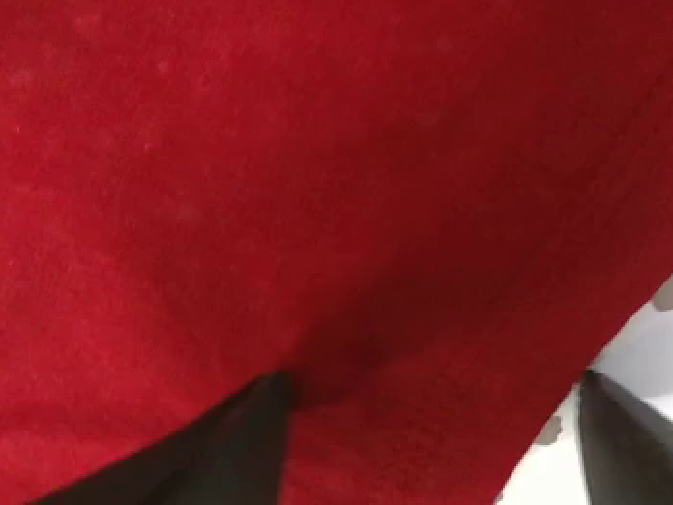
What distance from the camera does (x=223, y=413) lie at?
12.2 centimetres

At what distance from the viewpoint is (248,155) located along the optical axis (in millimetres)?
128

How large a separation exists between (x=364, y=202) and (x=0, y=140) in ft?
0.200

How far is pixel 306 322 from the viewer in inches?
5.50

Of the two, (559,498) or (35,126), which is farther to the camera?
(559,498)

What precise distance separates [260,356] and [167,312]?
19mm

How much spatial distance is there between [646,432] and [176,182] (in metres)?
0.085

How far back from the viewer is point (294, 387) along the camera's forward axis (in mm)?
148

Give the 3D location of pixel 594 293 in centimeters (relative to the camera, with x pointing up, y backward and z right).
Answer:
(-0.7, -12.7, 4.4)

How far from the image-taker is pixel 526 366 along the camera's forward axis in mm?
136

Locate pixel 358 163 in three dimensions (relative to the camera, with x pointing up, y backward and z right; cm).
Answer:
(1.4, -12.4, 0.4)

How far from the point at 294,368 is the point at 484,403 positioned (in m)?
0.037

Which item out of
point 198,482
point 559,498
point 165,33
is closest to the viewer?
point 198,482

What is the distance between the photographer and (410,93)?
117 millimetres

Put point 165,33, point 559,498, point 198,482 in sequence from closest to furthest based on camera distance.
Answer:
point 198,482, point 165,33, point 559,498

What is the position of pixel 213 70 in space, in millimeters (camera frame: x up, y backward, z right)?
(28, -122, -18)

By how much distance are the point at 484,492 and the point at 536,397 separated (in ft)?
0.085

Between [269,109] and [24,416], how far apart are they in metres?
0.090

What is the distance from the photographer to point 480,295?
0.130 meters

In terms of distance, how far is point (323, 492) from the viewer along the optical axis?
0.157 meters

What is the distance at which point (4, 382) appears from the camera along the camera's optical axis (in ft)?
0.533

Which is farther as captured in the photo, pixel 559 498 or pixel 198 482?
pixel 559 498
